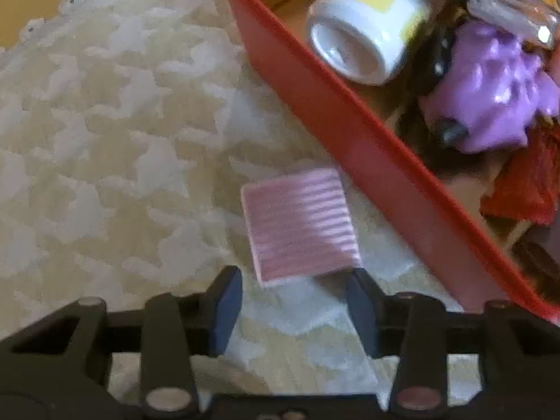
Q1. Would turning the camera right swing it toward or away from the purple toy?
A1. toward

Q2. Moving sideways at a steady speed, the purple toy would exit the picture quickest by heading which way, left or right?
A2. right

